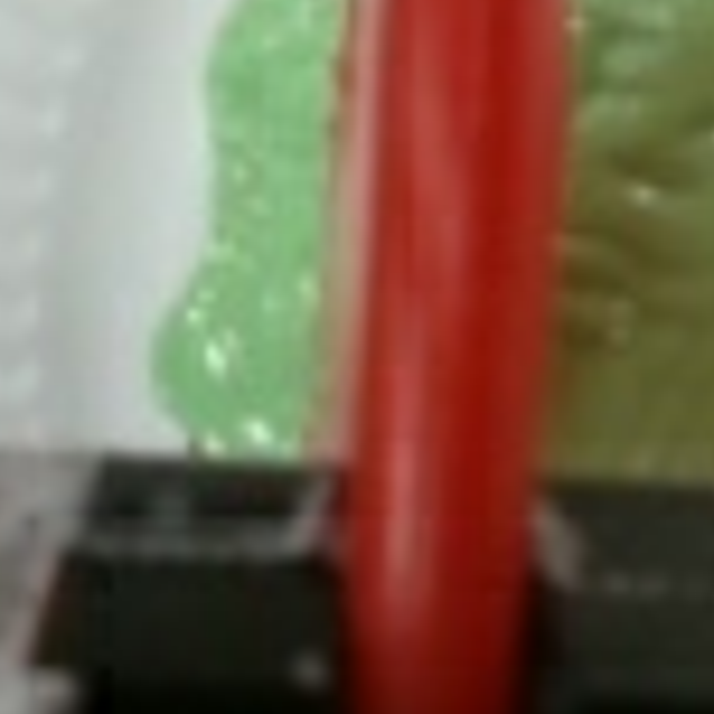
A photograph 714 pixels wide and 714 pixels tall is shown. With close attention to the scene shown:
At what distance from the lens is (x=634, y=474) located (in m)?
0.10

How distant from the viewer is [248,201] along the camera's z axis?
0.12 meters

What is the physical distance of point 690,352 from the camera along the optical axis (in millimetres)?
100

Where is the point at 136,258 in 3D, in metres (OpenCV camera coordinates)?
(-0.025, -0.011, 0.159)

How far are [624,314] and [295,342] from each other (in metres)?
0.03

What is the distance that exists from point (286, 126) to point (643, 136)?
0.03 meters

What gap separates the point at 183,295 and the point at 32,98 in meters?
0.04

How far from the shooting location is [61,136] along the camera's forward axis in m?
0.15

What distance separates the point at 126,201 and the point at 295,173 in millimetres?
42

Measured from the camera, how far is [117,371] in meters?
0.16

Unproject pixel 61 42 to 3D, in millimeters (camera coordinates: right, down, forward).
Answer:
(-31, -33, 151)

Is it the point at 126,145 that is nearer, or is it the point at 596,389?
the point at 596,389

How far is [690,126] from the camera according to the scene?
0.326 ft

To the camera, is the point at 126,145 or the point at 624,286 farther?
the point at 126,145

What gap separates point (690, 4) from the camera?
99 millimetres

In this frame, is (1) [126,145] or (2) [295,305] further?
(1) [126,145]

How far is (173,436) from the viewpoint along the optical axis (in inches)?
6.37

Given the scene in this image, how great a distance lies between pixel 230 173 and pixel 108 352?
0.04 metres

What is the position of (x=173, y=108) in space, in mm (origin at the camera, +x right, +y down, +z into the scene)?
(-20, -27, 152)

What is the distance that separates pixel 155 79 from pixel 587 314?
0.07 meters

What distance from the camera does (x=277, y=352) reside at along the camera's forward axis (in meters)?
0.12
